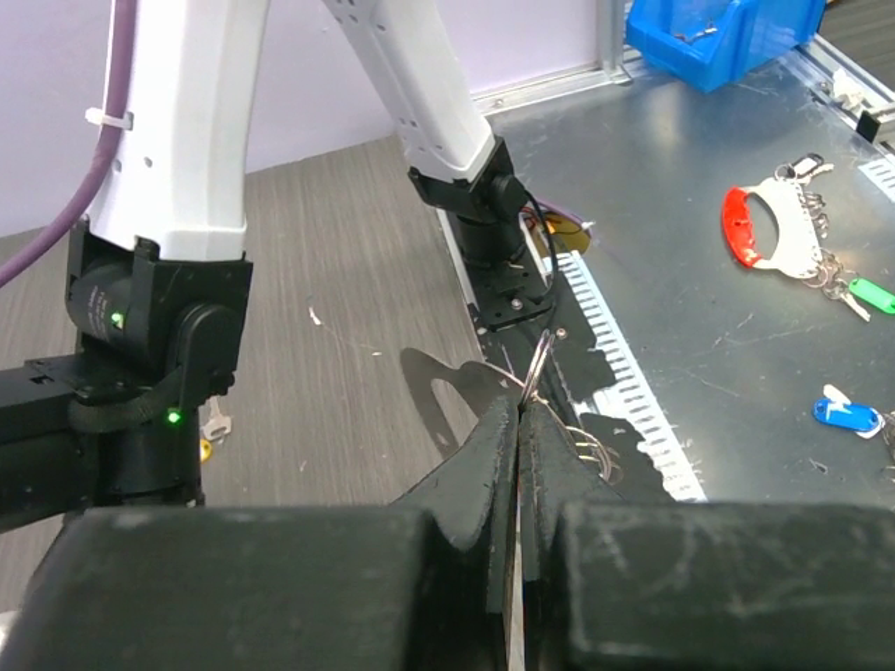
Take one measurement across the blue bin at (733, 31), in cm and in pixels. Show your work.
Real size ~ 22.0 cm
Edge pixels: (632, 46), (796, 46)
Size in the image = 796 - 632 = 164 px
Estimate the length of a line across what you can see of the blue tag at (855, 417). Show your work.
Real size ~ 4.9 cm
Edge pixels: (815, 410), (878, 421)
Size in the image = sqrt((878 - 815)**2 + (421 - 410)**2) = 64 px
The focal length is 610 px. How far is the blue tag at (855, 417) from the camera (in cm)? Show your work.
Distance from the camera = focal length * real size / size in the image = 610 * 4.9 / 64 = 46.7 cm
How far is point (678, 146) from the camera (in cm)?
72.6
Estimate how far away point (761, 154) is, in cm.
70.1
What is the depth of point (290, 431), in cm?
53.8
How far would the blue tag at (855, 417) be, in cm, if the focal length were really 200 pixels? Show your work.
Distance from the camera = focal length * real size / size in the image = 200 * 4.9 / 64 = 15.3 cm
